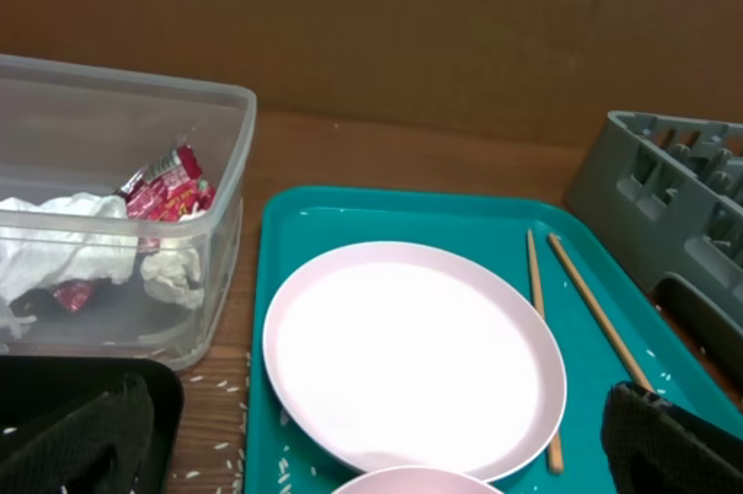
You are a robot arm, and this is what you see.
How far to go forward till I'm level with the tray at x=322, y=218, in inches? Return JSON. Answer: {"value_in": 12.1}
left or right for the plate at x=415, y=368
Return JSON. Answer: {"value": "right"}
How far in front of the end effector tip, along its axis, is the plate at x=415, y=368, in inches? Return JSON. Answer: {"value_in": 6.3}
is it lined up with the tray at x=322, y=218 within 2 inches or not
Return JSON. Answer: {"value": false}
